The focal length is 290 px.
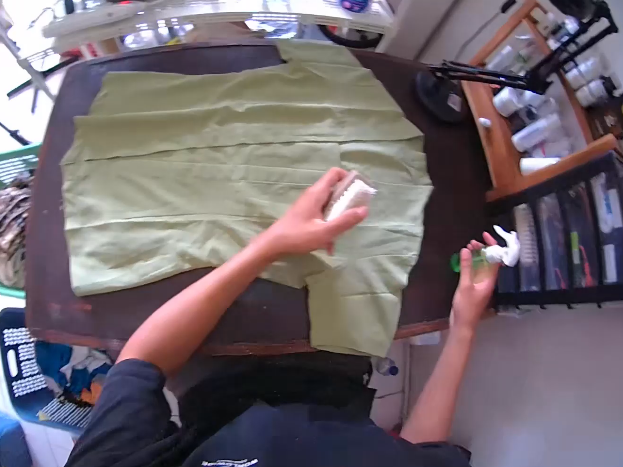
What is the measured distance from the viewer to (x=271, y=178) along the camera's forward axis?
1.523 ft

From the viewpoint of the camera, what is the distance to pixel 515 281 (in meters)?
0.47

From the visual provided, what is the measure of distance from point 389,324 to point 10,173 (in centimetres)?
113.8

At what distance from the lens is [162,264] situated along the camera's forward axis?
1.276 ft

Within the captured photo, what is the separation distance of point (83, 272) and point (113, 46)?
0.69 meters

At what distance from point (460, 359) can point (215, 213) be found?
479mm

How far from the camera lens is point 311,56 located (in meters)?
0.51

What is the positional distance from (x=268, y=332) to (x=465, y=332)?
0.33m

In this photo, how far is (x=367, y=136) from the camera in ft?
1.70

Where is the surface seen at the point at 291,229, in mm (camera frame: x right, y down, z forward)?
(-25, -4, 361)

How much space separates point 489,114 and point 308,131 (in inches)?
16.29

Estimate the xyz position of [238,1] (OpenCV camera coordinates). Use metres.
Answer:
(-0.130, -0.494, 0.454)

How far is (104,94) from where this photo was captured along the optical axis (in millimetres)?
398

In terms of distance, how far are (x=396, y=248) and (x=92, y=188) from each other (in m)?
0.53

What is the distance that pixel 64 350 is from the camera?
2.215 ft

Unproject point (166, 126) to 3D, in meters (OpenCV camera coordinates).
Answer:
(-0.243, -0.187, 0.427)

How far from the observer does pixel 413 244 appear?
48.3 cm

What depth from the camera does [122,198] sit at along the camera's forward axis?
0.40 m
